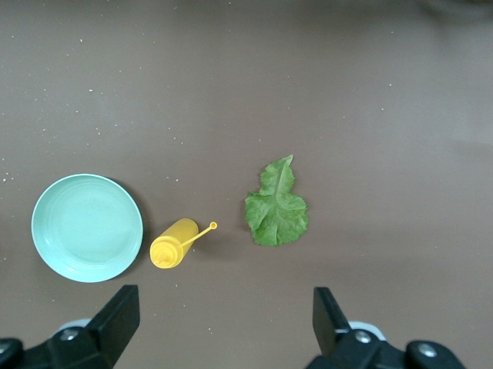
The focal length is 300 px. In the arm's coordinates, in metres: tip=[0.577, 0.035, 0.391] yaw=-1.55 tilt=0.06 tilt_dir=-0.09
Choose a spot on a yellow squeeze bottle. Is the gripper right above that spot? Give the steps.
Yellow squeeze bottle: pixel (170, 247)
Going straight down, the gripper lands at: (239, 207)
Offset right in the image ≈ -0.092 m
Offset up in the image ≈ -0.035 m
Image right, in the arm's axes = (cos(yaw), sin(yaw)) = (cos(-1.55), sin(-1.55)) = (0.021, -1.000)
Image up, in the arm's axes = (-sin(yaw), cos(yaw)) = (1.000, 0.021)
Move = offset right × image right + offset up × image up = -0.092 × (0.021, -1.000) + (-0.035) × (1.000, 0.021) = (-0.037, 0.091) m
New position = tip + move = (0.577, 0.035) + (-0.037, 0.091) = (0.540, 0.126) m
Length of the move = √((-0.037)² + 0.091²) = 0.098 m
Lined up (within 0.02 m)? 0.098 ≥ 0.02, so no
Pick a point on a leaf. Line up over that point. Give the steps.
Leaf: pixel (276, 211)
Going straight down, the gripper lands at: (239, 207)
Offset right in the image ≈ 0.065 m
Offset up in the image ≈ -0.006 m
Image right, in the arm's axes = (cos(yaw), sin(yaw)) = (cos(-1.55), sin(-1.55)) = (0.021, -1.000)
Image up, in the arm's axes = (-sin(yaw), cos(yaw)) = (1.000, 0.021)
Move = offset right × image right + offset up × image up = 0.065 × (0.021, -1.000) + (-0.006) × (1.000, 0.021) = (-0.005, -0.065) m
New position = tip + move = (0.577, 0.035) + (-0.005, -0.065) = (0.572, -0.030) m
Length of the move = √((-0.005)² + (-0.065)²) = 0.065 m
Lined up before the move (within 0.02 m)? 0.065 ≥ 0.02, so no
